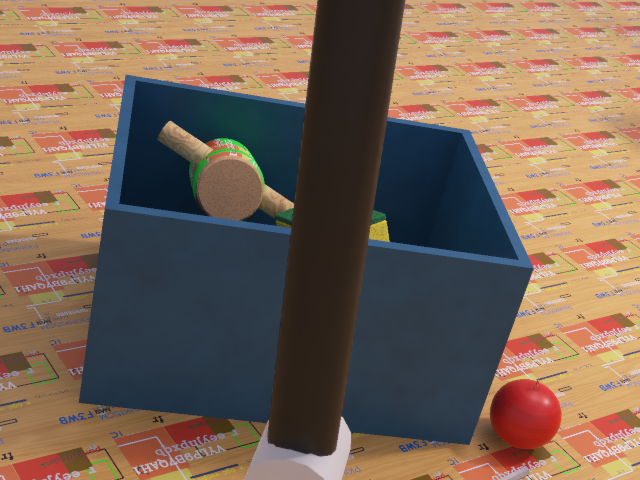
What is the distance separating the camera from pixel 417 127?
1283 millimetres

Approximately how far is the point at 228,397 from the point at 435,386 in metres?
0.206

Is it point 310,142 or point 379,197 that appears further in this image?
point 379,197

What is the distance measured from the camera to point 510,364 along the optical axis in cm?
130.1

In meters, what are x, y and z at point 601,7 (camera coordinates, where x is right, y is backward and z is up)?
(0.688, -2.726, 0.568)

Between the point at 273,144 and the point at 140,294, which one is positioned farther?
the point at 273,144

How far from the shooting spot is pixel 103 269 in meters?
1.007

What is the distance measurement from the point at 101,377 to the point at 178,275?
0.138 metres

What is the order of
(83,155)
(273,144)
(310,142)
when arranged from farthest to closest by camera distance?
(83,155), (273,144), (310,142)

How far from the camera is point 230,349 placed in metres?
1.066

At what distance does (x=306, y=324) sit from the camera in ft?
2.305

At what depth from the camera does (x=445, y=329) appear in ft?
3.531

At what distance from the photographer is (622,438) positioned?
48.15 inches

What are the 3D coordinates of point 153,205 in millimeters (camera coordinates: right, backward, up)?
(-195, -1305, 40)

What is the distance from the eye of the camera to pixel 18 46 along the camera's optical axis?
70.12 inches

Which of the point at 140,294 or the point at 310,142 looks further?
the point at 140,294

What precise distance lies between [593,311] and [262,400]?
54.2cm

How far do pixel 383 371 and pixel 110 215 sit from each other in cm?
31.2

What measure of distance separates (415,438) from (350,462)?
0.285 ft

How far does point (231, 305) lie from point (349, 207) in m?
0.399

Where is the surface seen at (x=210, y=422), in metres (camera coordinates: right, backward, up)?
(-0.108, -1.100, -0.180)

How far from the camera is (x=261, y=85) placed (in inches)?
73.06

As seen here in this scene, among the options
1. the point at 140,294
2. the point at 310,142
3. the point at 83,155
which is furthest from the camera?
the point at 83,155
